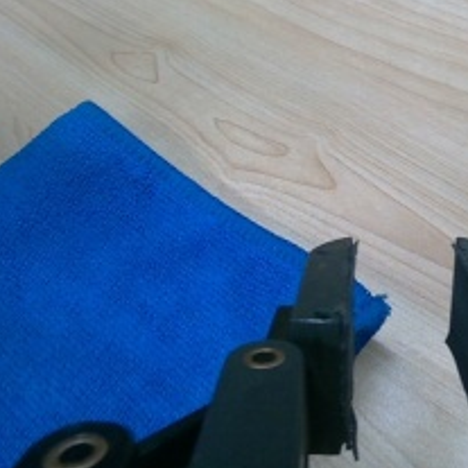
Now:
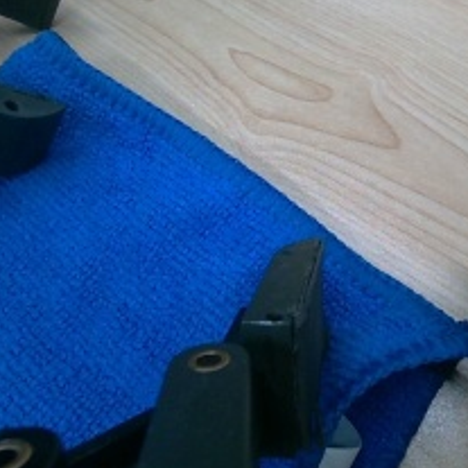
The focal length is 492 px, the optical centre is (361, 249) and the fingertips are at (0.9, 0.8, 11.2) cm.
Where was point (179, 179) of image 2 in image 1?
[177, 215]
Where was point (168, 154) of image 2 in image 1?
[166, 193]
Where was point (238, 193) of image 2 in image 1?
[219, 224]
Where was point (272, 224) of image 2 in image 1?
[246, 246]
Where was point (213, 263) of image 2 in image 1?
[206, 275]
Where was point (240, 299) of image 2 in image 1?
[227, 302]
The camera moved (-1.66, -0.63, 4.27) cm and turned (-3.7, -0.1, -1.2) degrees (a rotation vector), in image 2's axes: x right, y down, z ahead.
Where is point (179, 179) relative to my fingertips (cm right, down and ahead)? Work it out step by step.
Same point in image 1: (177, 215)
Lens distortion: small
Corrected for the turn = (177, 215) rotated by (3.7, 0.1, 1.2) degrees = (178, 179)
Disparity in x = 178 - 179 = -1 px, too small to triangulate
Estimated depth ≈ 10.8 cm
Right of the camera = (x - centre x) × depth / focal length = (179 - 361) × 10.8 / 492 = -4.0 cm
Down from the camera = (y - centre y) × depth / focal length = (179 - 249) × 10.8 / 492 = -1.5 cm
From the fingertips = (right, down, depth) - fingertips = (-4.0, -1.5, 10.8) - (0.9, 0.8, 11.2) = (-4.9, -2.3, -0.4) cm
Between the fingers? no
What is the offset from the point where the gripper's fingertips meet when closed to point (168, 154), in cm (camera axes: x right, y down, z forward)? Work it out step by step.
Same point in image 1: (166, 193)
Lens distortion: small
Corrected for the turn = (166, 193) rotated by (3.7, 0.1, 1.2) degrees = (167, 156)
Disparity in y = 156 - 154 = 2 px, too small to triangulate
Estimated depth ≈ 11.2 cm
Right of the camera = (x - centre x) × depth / focal length = (168 - 361) × 11.2 / 492 = -4.4 cm
Down from the camera = (y - centre y) × depth / focal length = (154 - 249) × 11.2 / 492 = -2.2 cm
From the fingertips = (right, down, depth) - fingertips = (-4.4, -2.2, 11.2) - (0.9, 0.8, 11.2) = (-5.3, -3.0, 0.0) cm
Between the fingers? no
